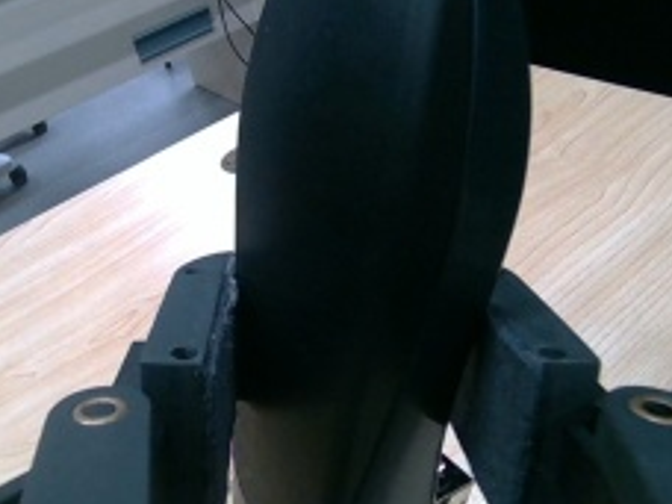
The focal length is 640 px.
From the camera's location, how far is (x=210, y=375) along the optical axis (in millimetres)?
76

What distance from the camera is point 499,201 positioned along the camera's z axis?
0.265 feet

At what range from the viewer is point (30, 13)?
1.32 meters

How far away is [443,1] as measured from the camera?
0.07 metres

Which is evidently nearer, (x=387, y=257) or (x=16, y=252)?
(x=387, y=257)

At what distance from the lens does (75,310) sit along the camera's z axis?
0.42m

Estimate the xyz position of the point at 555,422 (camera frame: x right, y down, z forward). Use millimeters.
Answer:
(25, 20, 77)

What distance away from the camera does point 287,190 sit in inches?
3.30

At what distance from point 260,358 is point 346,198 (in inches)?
1.13

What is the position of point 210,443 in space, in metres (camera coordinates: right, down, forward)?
(-0.015, 0.023, 0.075)

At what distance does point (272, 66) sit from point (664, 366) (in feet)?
0.99

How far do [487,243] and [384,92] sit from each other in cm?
2.3

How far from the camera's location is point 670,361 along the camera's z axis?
0.33m

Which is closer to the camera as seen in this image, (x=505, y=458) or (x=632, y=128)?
(x=505, y=458)

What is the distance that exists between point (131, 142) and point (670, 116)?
1.67 m

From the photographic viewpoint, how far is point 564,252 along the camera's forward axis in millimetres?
397

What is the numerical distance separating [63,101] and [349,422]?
5.120 ft

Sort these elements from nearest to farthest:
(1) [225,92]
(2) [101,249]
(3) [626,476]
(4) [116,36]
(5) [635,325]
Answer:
(3) [626,476] → (5) [635,325] → (2) [101,249] → (4) [116,36] → (1) [225,92]

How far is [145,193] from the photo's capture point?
0.53 metres

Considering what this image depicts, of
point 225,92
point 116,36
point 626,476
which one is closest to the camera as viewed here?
point 626,476

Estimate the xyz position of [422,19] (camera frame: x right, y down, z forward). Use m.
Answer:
(0.009, -0.025, 0.070)

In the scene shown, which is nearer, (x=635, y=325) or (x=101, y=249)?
(x=635, y=325)

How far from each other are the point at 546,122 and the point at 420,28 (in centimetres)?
47.4
